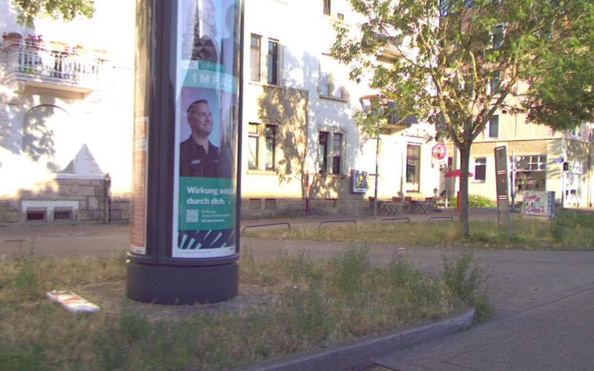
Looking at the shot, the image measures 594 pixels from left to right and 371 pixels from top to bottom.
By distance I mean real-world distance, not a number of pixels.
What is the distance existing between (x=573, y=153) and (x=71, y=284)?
4415cm

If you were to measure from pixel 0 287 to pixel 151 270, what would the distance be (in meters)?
2.01

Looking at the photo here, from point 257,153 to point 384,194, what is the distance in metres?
8.35

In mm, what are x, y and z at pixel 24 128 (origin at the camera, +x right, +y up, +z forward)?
(-8086, 1617, 15515)

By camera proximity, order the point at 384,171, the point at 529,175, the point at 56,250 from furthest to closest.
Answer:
the point at 529,175
the point at 384,171
the point at 56,250

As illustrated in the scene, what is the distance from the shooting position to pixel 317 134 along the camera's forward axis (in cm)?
2406

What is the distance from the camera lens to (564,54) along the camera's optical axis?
13766mm

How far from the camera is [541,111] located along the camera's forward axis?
1689 cm

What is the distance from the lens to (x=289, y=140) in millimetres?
22599

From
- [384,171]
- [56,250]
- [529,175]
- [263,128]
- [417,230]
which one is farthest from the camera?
[529,175]

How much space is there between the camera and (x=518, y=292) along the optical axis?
8.64m

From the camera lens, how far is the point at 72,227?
50.6ft

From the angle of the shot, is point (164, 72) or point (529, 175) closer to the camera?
point (164, 72)

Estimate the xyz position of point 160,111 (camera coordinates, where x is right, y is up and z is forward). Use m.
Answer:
(-1.68, 0.87, 6.58)

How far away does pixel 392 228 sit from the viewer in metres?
17.9

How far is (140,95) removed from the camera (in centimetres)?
685

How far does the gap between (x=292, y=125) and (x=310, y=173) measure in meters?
2.29

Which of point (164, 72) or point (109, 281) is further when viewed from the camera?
point (109, 281)

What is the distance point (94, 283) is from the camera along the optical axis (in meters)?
7.58

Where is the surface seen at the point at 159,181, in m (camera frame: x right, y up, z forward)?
(-1.69, 0.05, 6.58)

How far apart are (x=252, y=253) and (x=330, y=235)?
5.14m

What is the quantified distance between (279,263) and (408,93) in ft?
30.7

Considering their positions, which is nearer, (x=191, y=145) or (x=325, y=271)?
(x=191, y=145)
